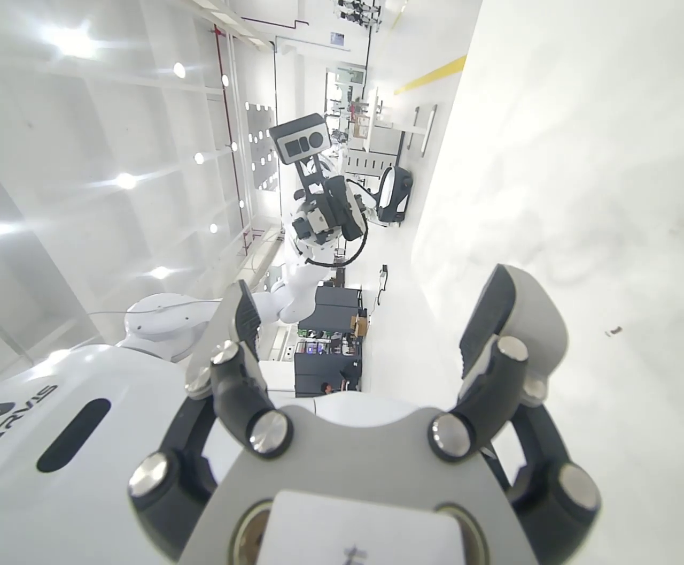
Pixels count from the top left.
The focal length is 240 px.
I want to know how far the spot at <93, 501> is from the camera.
A) 0.24 m
B) 0.49 m
A
Camera-to-spot at <145, 286> range?
A) 2.35 m
B) 1.28 m
C) 4.33 m
C
Can you tell me which is farther away, the spot at <324, 77> or the spot at <481, 312>?
A) the spot at <481, 312>
B) the spot at <324, 77>
B
Is it more than 8 m from the camera to the spot at <269, 81>?
A) No
B) Yes
A
Could you figure out which of the spot at <479, 113> and the spot at <182, 23> is farther away?
A) the spot at <479, 113>
B) the spot at <182, 23>
B
How long would a straight line from the spot at <93, 501> to the spot at <145, 286> be?
A) 0.52 m
B) 5.50 m
C) 1.14 m
D) 2.50 m
B
